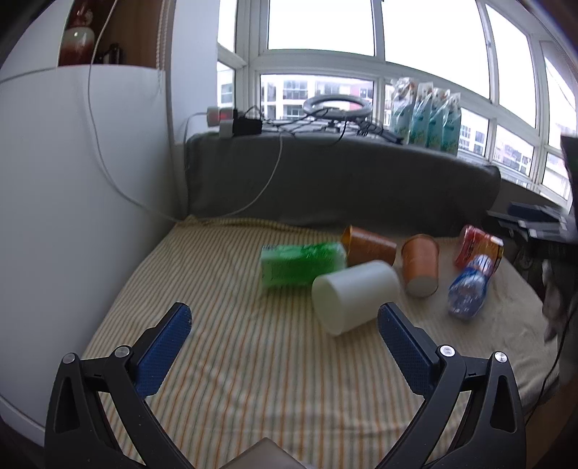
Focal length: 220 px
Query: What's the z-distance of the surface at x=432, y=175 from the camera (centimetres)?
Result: It's 42.4 centimetres away.
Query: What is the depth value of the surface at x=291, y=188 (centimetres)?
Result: I'd say 47.4 centimetres.
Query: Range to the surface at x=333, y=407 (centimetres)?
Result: About 16.9 centimetres from the camera.
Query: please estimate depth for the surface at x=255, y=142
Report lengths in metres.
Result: Roughly 0.441 metres.
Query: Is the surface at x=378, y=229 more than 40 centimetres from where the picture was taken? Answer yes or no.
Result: Yes.
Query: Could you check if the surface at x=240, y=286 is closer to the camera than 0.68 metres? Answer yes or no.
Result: Yes.
